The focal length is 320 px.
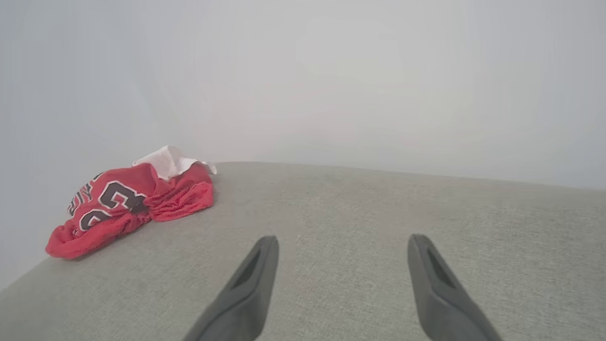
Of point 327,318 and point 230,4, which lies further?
point 230,4

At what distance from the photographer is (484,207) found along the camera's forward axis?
32.2 cm

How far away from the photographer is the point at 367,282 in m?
0.27

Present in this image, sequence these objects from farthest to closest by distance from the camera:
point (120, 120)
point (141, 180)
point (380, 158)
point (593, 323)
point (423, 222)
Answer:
1. point (120, 120)
2. point (380, 158)
3. point (141, 180)
4. point (423, 222)
5. point (593, 323)

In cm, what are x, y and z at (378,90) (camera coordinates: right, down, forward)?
(13.5, -14.2, 56.2)

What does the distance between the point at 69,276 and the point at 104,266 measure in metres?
0.05

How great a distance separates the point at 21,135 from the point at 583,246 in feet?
3.67

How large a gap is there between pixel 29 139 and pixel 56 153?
66 millimetres

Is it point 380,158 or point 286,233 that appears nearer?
point 286,233

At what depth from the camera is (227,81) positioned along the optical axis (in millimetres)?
737

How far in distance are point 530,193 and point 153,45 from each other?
841 mm

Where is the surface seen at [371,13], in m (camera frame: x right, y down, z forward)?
(0.108, -0.247, 0.505)

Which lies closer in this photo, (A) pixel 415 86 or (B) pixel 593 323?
(B) pixel 593 323

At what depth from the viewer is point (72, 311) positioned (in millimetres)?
361

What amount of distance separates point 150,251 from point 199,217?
74 millimetres

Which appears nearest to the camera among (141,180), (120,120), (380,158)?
(141,180)

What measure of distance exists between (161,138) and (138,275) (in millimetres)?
693

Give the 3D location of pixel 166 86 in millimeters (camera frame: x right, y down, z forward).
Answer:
(-348, -214, 861)

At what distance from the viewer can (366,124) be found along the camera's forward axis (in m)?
0.61

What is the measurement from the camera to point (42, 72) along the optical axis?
0.85m

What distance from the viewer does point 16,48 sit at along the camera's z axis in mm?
805

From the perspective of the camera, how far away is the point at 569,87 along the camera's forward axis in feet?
1.34

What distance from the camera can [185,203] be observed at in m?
0.48
